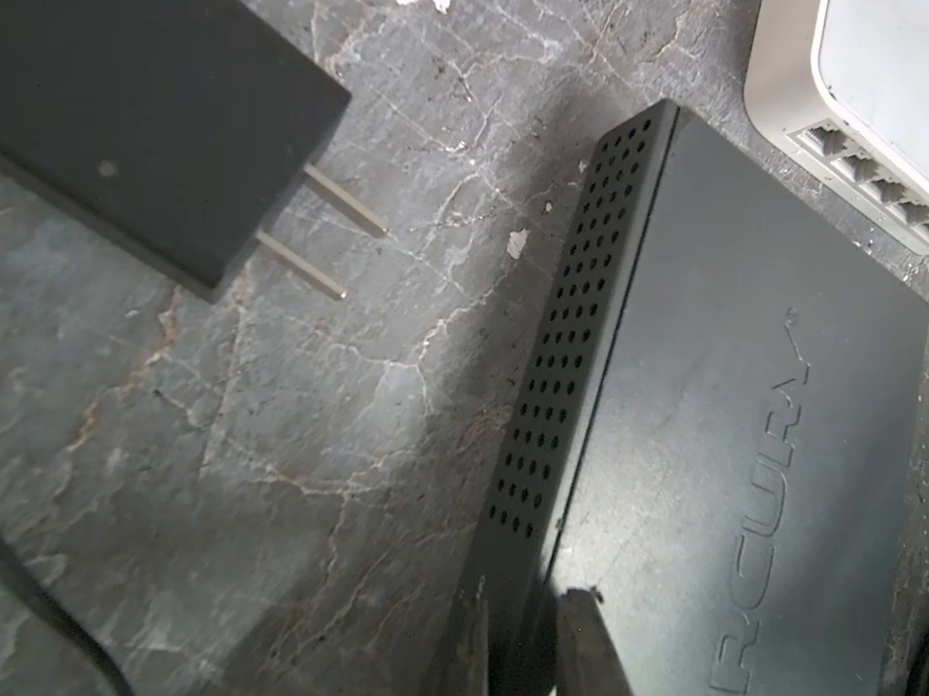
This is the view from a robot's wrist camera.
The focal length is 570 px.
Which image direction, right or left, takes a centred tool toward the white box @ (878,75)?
right
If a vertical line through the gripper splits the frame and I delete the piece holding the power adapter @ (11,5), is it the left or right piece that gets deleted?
left
